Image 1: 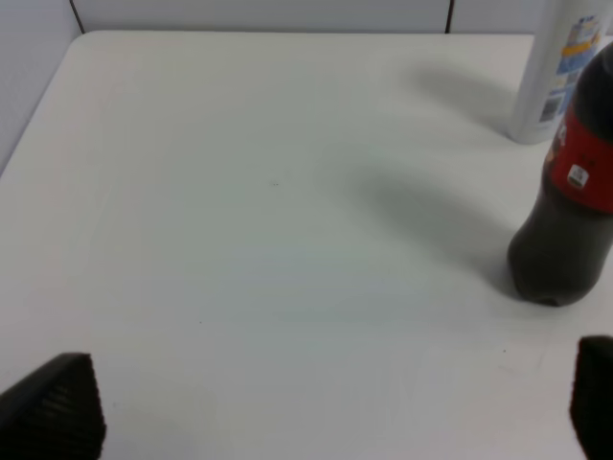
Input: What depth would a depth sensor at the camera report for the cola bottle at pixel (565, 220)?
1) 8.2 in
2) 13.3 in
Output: 2
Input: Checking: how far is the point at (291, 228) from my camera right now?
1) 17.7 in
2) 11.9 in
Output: 1
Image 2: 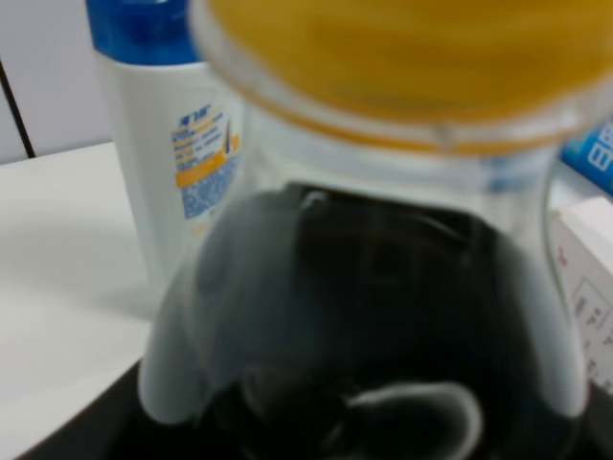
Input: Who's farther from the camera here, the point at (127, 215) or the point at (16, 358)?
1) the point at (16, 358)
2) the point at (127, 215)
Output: 2
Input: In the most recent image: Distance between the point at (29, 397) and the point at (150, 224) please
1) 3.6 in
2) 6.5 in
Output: 1
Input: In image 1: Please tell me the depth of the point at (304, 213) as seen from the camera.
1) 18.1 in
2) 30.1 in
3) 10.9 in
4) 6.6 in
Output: 1
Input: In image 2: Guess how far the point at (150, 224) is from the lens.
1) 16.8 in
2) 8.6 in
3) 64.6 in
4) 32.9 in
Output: 2
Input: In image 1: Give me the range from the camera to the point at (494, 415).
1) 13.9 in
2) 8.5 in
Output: 1
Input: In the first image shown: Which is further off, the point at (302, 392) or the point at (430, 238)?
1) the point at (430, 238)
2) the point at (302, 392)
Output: 1
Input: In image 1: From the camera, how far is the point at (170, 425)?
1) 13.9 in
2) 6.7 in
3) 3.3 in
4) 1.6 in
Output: 1
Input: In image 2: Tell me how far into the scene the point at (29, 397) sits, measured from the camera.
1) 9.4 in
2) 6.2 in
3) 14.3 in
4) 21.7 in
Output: 1
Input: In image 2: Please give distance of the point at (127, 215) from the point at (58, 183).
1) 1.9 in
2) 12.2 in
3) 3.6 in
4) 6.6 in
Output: 1
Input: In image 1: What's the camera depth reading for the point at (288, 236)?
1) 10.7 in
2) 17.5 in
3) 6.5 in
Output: 2
